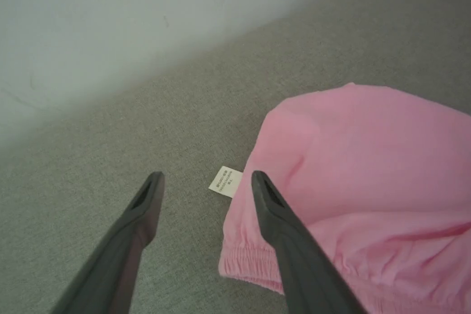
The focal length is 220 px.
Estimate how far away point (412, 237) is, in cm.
15.7
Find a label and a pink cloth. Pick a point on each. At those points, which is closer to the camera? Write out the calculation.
Label: pixel (226, 182), depth ≈ 21.4 cm
Pink cloth: pixel (380, 169), depth ≈ 17.8 cm
Compare the depths: 17.8 < 21.4
Closer to the camera: pink cloth
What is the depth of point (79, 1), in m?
0.275
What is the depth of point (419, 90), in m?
0.245
